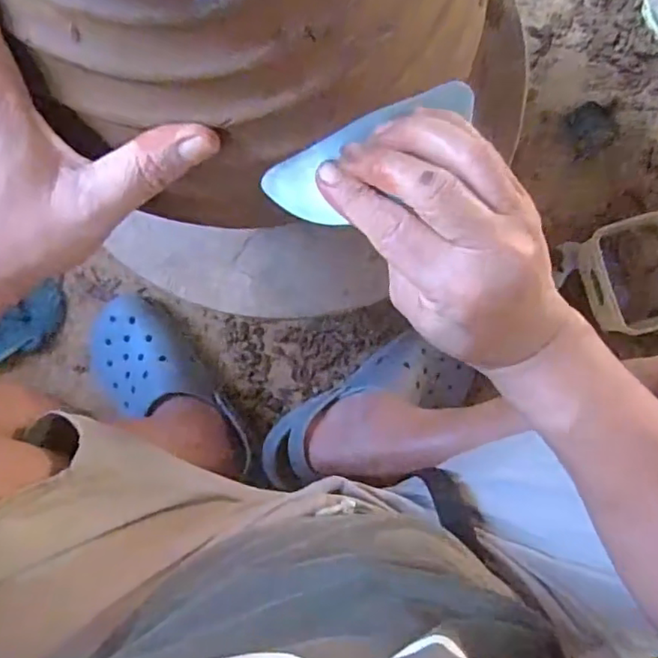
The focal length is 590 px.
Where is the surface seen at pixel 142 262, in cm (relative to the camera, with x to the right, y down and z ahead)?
(-15.1, -5.5, 50.7)

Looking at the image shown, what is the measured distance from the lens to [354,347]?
748 mm

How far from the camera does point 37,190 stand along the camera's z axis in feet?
0.861

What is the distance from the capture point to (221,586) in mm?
335

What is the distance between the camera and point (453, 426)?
577 millimetres

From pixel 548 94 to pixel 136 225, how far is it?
21.71 inches

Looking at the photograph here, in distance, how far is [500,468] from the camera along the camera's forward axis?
0.497 metres

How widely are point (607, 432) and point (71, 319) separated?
65.9 cm

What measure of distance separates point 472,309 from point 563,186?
55.3 centimetres

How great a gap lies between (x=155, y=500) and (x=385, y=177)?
1.041ft

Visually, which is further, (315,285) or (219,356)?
(219,356)

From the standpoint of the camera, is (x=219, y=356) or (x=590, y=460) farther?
(x=219, y=356)

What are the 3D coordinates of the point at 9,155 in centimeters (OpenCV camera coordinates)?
(-12.9, -7.1, 25.6)

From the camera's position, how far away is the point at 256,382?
30.30 inches

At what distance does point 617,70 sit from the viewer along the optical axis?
0.711 meters

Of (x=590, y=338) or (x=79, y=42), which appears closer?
(x=79, y=42)

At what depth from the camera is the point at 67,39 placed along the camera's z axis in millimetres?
240

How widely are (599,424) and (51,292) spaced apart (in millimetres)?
694

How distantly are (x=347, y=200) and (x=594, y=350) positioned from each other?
0.155 meters

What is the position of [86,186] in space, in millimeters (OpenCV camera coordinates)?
(-102, -61, 264)

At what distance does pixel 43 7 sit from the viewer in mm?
229

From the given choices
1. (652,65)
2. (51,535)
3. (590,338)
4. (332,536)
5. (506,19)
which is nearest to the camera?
(590,338)

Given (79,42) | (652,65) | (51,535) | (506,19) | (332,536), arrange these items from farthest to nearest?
(652,65) > (506,19) > (51,535) > (332,536) > (79,42)
